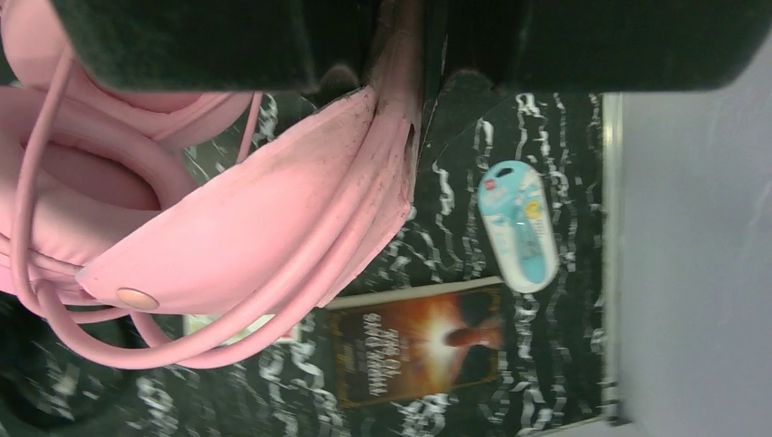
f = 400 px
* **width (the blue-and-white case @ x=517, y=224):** 7.7 centimeters
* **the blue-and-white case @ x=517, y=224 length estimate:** 16.9 centimeters
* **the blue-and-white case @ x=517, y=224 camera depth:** 47.0 centimeters
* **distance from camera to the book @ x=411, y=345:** 46.9 centimeters
